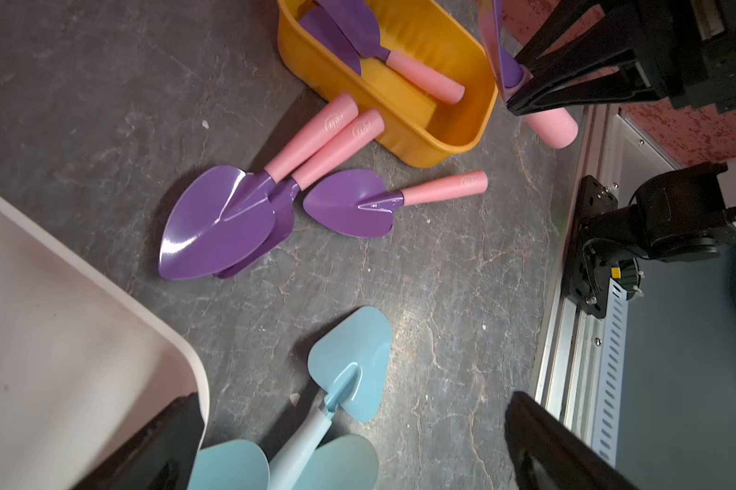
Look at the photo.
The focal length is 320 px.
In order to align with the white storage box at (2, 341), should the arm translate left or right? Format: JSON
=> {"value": "left"}
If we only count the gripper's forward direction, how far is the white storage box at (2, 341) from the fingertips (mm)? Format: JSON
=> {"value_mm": 89}
